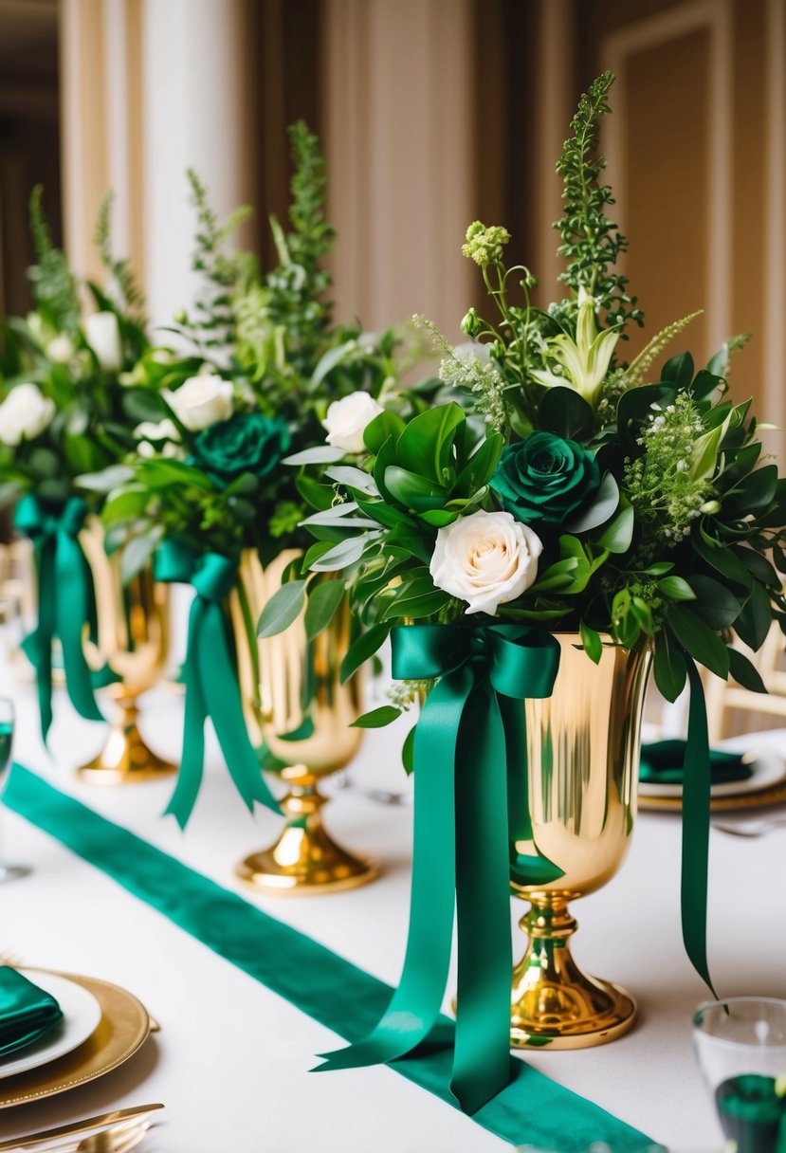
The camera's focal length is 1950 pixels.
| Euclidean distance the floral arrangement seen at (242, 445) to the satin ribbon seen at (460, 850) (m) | 0.45 |
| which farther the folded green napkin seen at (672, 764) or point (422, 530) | folded green napkin seen at (672, 764) |
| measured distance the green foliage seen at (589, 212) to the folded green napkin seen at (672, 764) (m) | 0.60 |
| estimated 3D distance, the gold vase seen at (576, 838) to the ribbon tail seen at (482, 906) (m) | 0.08 |
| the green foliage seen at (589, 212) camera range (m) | 1.20 |
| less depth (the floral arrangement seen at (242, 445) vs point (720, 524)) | point (720, 524) |
